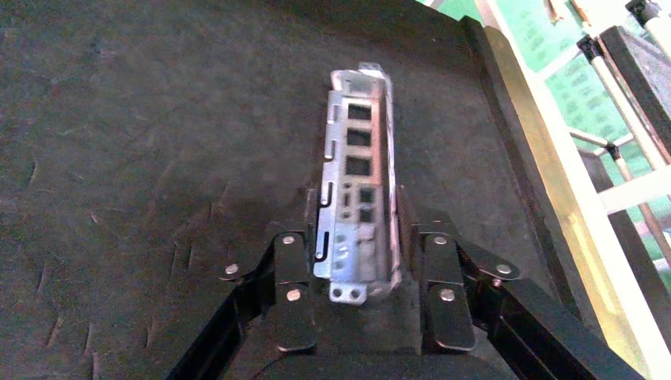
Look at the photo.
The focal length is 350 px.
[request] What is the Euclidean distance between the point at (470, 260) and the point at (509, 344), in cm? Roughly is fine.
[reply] 3
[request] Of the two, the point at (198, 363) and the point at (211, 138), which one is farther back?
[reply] point at (211, 138)
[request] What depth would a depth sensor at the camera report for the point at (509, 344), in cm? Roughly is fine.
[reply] 10
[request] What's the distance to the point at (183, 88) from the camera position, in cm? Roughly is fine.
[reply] 16
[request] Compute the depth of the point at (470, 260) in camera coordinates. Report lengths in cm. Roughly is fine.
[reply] 11
